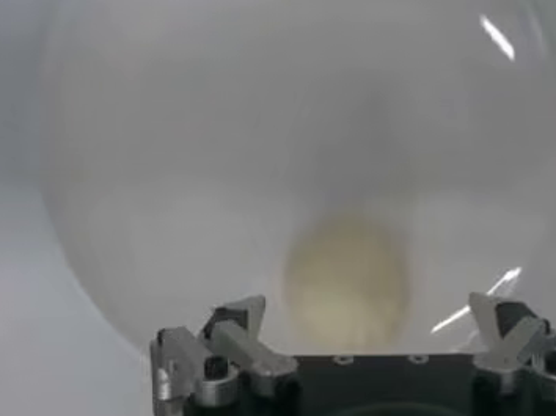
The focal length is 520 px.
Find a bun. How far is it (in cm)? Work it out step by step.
Location: (344, 281)
Edge pixels: (283, 282), (410, 282)
Apparent size = 410 - 283 = 127 px
Real size ≈ 8.5 cm
Depth = focal length * real size / apparent size = 520 * 8.5 / 127 = 34.8 cm
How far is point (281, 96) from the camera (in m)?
0.316
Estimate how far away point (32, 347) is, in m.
0.297
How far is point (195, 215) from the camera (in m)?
0.311
